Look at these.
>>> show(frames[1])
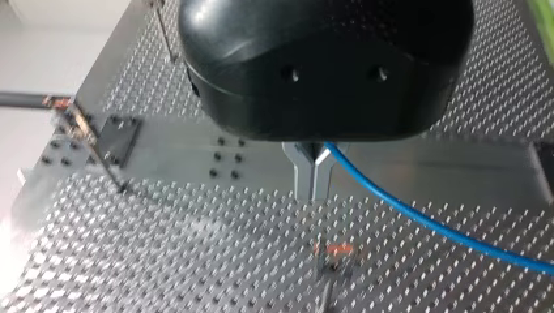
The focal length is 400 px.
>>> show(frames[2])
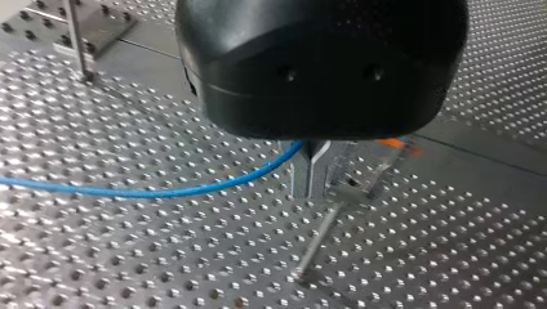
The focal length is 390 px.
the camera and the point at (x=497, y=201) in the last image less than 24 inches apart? Yes
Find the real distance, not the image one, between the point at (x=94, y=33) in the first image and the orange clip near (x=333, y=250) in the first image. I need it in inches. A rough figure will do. About 73 inches
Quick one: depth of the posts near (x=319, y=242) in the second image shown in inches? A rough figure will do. About 11 inches
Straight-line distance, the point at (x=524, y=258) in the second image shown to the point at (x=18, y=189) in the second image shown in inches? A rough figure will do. About 18 inches
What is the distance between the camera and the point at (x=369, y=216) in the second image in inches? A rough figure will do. About 15 inches
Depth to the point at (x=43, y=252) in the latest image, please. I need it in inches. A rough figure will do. About 12 inches
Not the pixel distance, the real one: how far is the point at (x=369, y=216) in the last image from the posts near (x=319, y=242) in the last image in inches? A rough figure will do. About 4 inches
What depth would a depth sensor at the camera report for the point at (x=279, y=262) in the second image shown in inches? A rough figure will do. About 13 inches
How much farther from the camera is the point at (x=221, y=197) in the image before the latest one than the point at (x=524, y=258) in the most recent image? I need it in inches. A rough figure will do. 6 inches
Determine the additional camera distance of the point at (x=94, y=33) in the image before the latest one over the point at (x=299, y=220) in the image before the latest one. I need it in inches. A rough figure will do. About 55 inches
